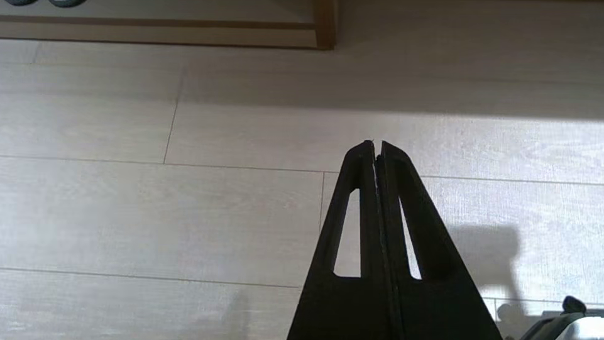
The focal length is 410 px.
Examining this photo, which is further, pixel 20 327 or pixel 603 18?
pixel 603 18

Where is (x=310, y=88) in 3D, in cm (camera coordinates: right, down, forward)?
(1.8, -15.2, 77.2)

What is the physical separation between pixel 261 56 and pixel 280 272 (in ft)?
1.354

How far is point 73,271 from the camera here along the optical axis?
70.6cm

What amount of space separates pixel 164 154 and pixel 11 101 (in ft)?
1.098

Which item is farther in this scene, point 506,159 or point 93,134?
point 93,134

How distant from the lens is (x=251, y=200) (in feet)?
2.338

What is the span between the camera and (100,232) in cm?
72.5

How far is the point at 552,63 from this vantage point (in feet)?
2.399

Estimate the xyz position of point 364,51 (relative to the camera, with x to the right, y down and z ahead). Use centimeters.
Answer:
(12.2, -22.9, 78.5)

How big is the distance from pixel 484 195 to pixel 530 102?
20.4cm

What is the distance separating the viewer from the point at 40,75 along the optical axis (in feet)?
2.782

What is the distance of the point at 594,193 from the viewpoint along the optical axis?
0.644 m

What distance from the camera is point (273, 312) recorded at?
645mm

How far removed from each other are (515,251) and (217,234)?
19.26 inches

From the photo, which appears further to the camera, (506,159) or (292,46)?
(292,46)

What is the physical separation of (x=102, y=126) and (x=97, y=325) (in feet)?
1.152

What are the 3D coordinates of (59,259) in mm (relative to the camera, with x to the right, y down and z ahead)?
(-402, 149, 716)

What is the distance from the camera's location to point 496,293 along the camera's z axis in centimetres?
61.3

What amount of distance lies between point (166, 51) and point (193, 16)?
10.9cm

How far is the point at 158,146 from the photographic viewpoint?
0.768 meters
